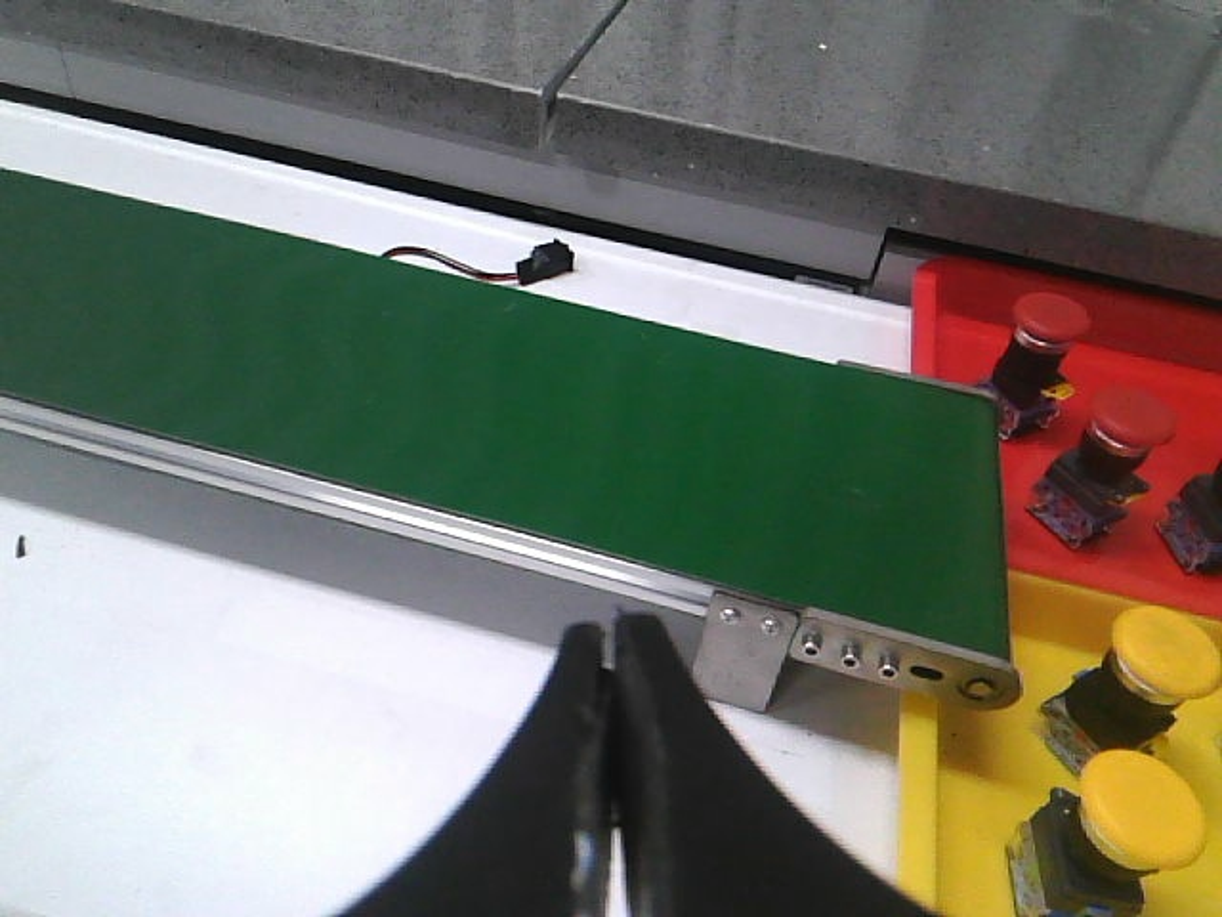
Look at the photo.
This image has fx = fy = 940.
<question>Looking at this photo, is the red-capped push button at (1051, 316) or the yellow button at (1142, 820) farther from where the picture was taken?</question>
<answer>The red-capped push button is more distant.</answer>
